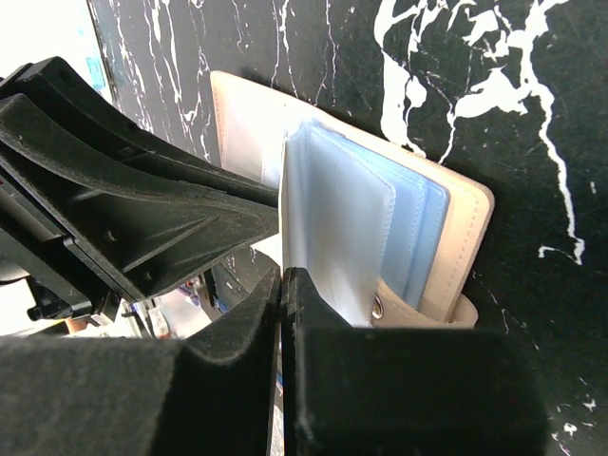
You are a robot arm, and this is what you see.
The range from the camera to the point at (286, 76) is 16.1 cm.
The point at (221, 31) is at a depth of 19.1 cm.
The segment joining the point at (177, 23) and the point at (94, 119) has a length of 11.1 cm.
